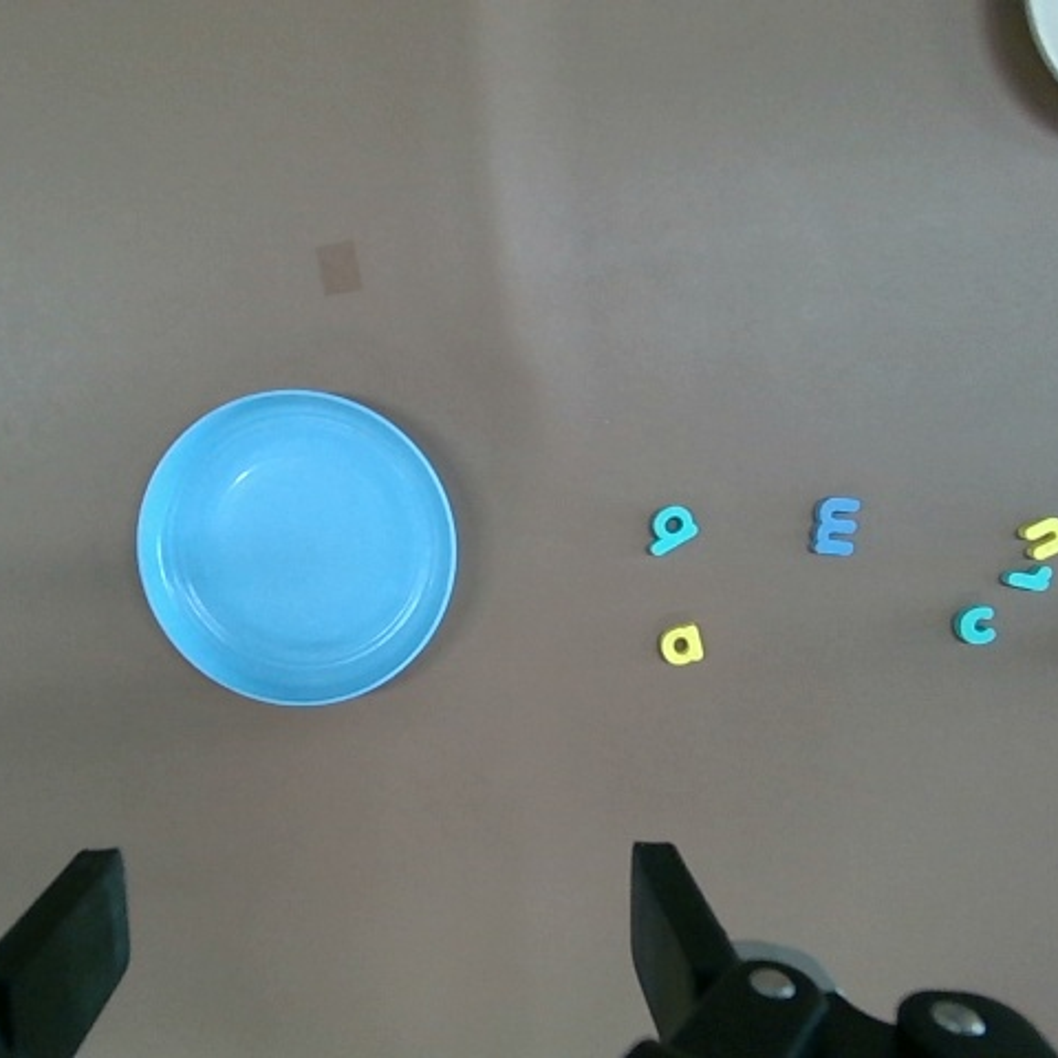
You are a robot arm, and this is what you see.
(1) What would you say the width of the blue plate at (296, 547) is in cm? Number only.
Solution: 19.7
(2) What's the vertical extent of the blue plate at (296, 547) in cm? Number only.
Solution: 2.1
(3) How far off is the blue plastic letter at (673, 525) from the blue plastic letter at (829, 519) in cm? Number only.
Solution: 9.8
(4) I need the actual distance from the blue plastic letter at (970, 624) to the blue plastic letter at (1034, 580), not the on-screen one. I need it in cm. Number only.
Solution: 4.7
